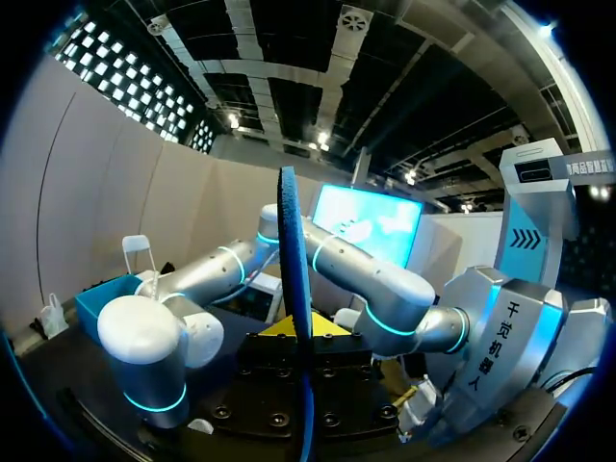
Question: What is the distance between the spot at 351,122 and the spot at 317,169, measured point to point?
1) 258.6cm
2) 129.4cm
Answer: 1

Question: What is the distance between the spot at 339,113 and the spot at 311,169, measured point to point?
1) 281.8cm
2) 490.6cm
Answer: 1

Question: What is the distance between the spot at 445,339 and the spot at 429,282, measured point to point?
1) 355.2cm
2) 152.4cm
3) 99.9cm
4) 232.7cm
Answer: 4

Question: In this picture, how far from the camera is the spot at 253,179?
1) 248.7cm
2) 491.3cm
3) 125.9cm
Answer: 1

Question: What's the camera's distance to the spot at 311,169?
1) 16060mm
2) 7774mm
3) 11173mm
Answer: 2

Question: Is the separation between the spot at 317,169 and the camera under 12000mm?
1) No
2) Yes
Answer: 2

